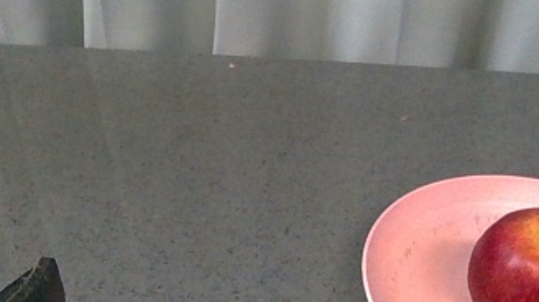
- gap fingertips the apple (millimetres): 291
